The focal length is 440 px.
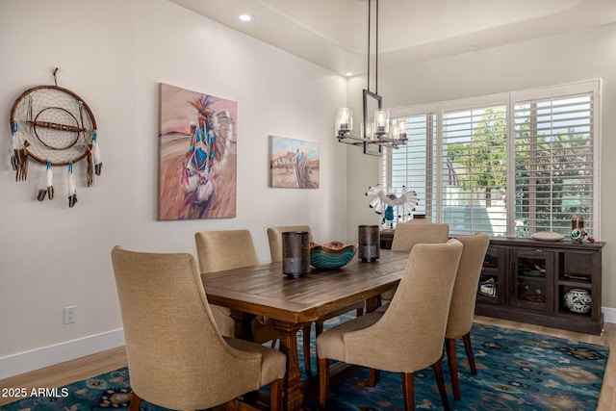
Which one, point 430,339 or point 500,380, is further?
point 500,380

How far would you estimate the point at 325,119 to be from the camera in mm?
5637

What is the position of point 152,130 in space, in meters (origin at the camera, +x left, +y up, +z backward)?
(1.28, 0.62, -3.60)

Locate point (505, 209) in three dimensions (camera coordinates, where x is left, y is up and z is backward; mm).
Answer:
(-2113, -41, -4672)

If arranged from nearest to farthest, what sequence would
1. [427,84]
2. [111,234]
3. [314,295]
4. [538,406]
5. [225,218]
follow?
1. [314,295]
2. [538,406]
3. [111,234]
4. [225,218]
5. [427,84]

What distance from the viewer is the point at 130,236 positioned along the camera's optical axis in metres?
3.46

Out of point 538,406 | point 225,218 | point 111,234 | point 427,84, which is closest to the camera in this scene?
point 538,406

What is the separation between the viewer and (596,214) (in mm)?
4203

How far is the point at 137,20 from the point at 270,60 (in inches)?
63.0

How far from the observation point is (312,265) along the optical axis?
107 inches

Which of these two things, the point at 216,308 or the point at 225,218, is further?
the point at 225,218

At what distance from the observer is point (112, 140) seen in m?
3.33

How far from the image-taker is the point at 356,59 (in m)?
5.18

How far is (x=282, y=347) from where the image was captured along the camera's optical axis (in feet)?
6.63

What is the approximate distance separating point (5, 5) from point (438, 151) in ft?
14.0

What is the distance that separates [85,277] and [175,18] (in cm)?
226

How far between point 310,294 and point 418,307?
0.50 m

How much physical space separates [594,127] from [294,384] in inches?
154

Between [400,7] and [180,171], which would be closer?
[180,171]

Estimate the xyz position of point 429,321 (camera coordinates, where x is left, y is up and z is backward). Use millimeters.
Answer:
(-579, -554, -2080)

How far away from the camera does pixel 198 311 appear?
1635 millimetres

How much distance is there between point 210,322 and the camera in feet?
5.49

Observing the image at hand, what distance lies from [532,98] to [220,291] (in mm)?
3999
